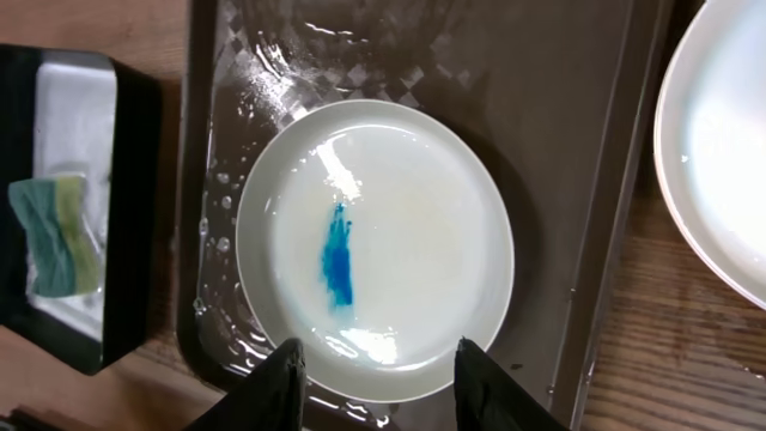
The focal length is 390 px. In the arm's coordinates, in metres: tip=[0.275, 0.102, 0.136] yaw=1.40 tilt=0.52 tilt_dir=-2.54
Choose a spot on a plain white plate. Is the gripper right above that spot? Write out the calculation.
Plain white plate: at (718, 144)
Going straight down, the gripper lands at: (471, 258)
Error right in the picture: about 0.113 m
Error up in the picture: about 0.062 m
Picture right, in the arm's axes = (cos(yaw), sin(yaw)) = (cos(1.40), sin(1.40)) = (0.170, 0.985)
Picture up, in the arm's axes = (-sin(yaw), cos(yaw)) = (-0.985, 0.170)
Move = error right * picture right + error up * picture up = 0.113 * (0.170, 0.985) + 0.062 * (-0.985, 0.170) = (-0.042, 0.122) m
Target = tip + move = (0.275, 0.102) + (-0.042, 0.122) = (0.233, 0.224) m
Distance to move = sqrt((-0.042)^2 + 0.122^2) = 0.129 m
Lined up (within 0.02 m)? 0.129 >= 0.02, so no
